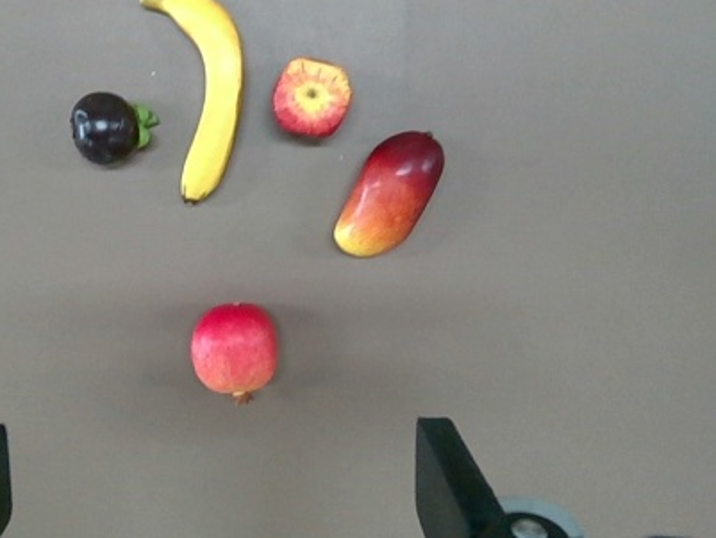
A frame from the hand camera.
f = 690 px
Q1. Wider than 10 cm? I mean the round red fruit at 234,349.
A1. no

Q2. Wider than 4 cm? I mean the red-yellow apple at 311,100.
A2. yes

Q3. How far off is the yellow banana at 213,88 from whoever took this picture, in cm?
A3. Maybe 59.4 cm.

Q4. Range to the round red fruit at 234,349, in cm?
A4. About 57.6 cm from the camera.

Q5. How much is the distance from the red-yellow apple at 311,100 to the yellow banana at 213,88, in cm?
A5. approx 8.9 cm

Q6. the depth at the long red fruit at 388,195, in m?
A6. Estimated at 0.572 m.

